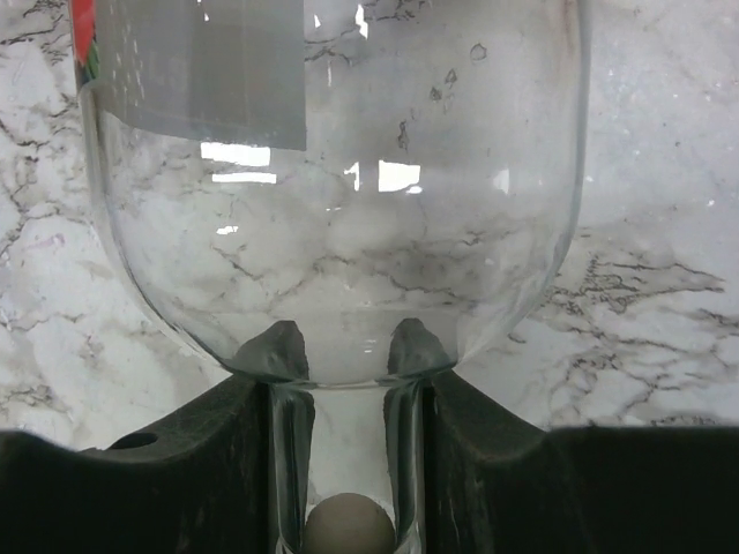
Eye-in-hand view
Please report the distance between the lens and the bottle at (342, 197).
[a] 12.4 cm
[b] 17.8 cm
[b] 17.8 cm
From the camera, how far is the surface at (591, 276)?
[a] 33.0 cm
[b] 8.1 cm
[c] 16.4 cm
[c] 16.4 cm
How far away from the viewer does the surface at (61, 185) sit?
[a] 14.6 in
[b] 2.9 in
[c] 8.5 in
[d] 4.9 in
[c] 8.5 in
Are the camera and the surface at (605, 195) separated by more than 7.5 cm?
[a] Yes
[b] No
[a] Yes
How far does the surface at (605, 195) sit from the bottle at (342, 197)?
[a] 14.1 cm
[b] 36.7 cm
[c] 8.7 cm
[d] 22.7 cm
[c] 8.7 cm
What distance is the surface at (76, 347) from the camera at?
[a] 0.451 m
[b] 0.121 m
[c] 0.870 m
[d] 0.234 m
[d] 0.234 m
